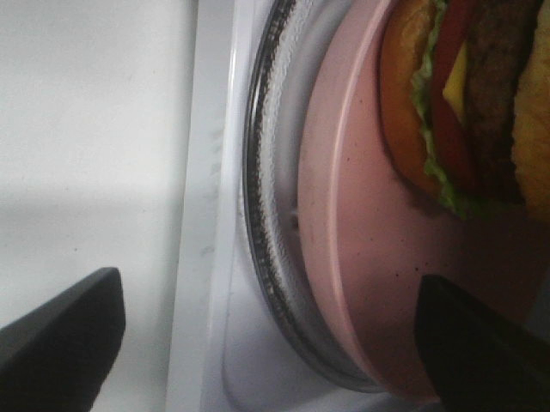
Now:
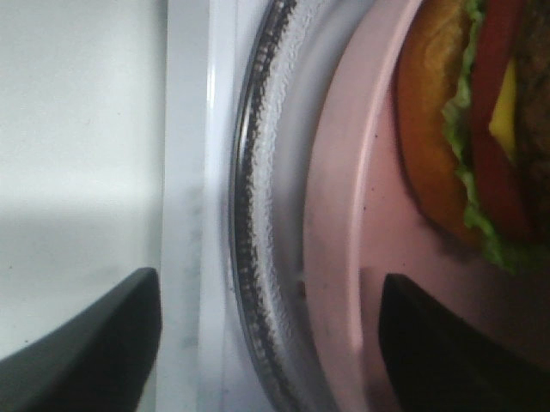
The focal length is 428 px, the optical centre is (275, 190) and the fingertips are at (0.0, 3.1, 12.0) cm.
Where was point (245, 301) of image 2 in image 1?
[251, 220]
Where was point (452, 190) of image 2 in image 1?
[416, 146]
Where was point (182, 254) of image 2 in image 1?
[203, 183]
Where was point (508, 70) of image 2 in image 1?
[461, 49]
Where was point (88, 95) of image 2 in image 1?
[130, 54]
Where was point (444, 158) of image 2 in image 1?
[411, 119]
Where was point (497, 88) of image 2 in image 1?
[452, 62]
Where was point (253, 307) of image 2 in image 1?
[257, 225]
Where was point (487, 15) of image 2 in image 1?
[449, 5]
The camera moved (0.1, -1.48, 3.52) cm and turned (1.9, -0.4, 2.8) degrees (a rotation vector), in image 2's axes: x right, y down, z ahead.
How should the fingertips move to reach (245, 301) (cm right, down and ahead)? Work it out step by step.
In image 1: (251, 220)
Lens distortion: small
Corrected for the turn = (251, 220) rotated by (-1.9, 0.4, -2.8) degrees = (256, 235)
Disparity in y = 235 - 301 = -66 px
Pixels from centre = 235 - 190 = 45 px
Depth = (focal length * move down - pixels from centre * move ahead) / disparity = (428 * (-1.48) - 45 * 3.52) / (-66) = (-633.44 - 158.4) / (-66) = -791.84 / (-66) = 12.0 cm
Right of the camera = (x - centre x) * depth / focal length = (245 - 275) * 12.0 / 428 = -0.8 cm
Down from the camera = (y - centre y) * depth / focal length = (301 - 190) * 12.0 / 428 = 3.1 cm
From the fingertips = (right, down, depth) - fingertips = (-0.8, 3.1, 12.0) - (0.0, 3.1, 12.0) = (-0.8, 0.0, 0.0) cm
If I closed now, would that point be between the fingertips? yes
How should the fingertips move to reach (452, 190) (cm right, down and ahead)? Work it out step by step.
In image 1: (416, 146)
Lens distortion: small
Corrected for the turn = (416, 146) rotated by (-1.9, 0.4, -2.8) degrees = (417, 153)
Disparity in y = 153 - 190 = -37 px
Pixels from centre = 153 - 190 = -37 px
Depth = (focal length * move down - pixels from centre * move ahead) / disparity = (428 * (-1.48) - (-37) * 3.52) / (-37) = (-633.44 - (-130.24)) / (-37) = -503.2 / (-37) = 13.6 cm
Right of the camera = (x - centre x) * depth / focal length = (452 - 275) * 13.6 / 428 = 5.6 cm
Down from the camera = (y - centre y) * depth / focal length = (190 - 190) * 13.6 / 428 = 0.0 cm
From the fingertips = (right, down, depth) - fingertips = (5.6, 0.0, 13.6) - (0.0, 3.1, 12.0) = (5.6, -3.1, 1.6) cm
If I closed now, would that point be between the fingertips? no
